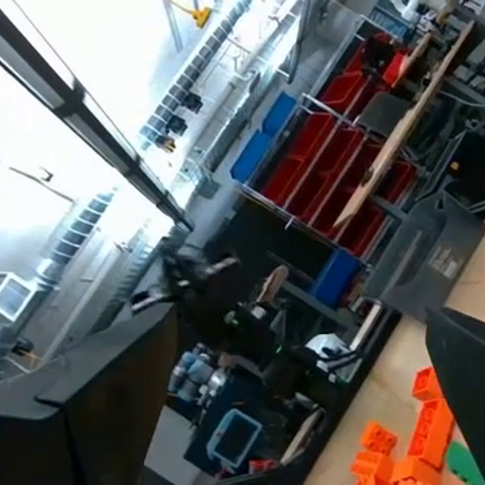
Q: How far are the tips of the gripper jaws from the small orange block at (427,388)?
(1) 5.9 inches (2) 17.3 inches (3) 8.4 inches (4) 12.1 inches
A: (2) 17.3 inches
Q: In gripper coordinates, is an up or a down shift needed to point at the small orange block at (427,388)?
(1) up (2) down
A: (2) down
